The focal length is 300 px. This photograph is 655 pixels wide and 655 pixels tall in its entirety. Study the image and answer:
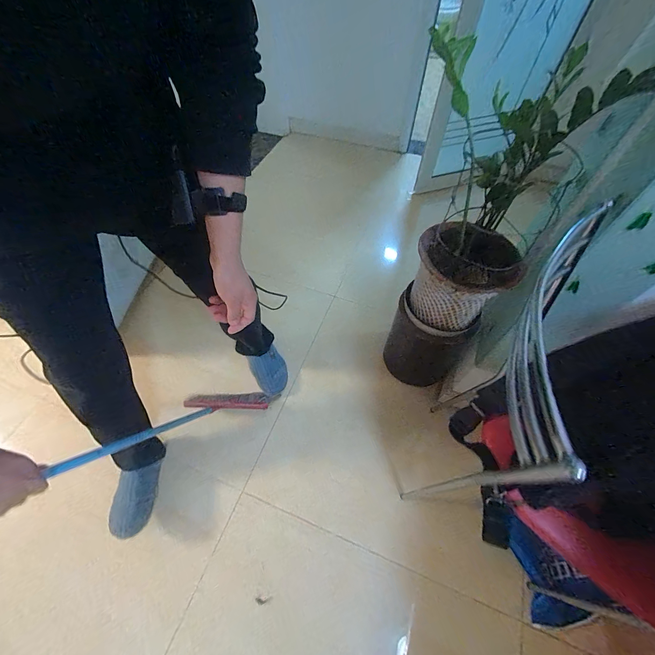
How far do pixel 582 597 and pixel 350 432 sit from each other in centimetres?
62.1

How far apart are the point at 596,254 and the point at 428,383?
0.609 meters

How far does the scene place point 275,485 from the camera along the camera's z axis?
915mm

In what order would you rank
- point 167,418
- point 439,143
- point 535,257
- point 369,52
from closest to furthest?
point 535,257
point 167,418
point 439,143
point 369,52

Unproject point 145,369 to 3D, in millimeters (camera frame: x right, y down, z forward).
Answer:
(-638, 148, 1051)

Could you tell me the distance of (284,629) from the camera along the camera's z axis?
728 millimetres

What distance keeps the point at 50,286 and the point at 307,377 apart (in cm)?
76.2

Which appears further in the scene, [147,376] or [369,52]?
[369,52]

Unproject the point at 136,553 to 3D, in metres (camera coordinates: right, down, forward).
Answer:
(-0.536, 0.634, 0.840)

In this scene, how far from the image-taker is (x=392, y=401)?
3.453 ft

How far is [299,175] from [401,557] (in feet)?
5.850

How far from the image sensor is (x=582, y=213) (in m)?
0.529

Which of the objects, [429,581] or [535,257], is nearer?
[535,257]

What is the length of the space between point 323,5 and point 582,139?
1657 millimetres

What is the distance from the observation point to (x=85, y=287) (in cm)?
52.8

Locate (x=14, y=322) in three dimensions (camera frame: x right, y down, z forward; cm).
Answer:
(-52.9, -0.8, 50.7)

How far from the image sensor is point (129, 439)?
64.3 centimetres

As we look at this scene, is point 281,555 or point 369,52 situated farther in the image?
point 369,52

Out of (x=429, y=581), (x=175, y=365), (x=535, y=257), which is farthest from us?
(x=175, y=365)

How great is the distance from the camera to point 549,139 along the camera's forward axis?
493 mm

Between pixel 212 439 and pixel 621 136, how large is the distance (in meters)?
1.165

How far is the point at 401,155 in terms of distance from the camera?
184.7 cm

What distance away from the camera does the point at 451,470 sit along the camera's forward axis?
0.909m
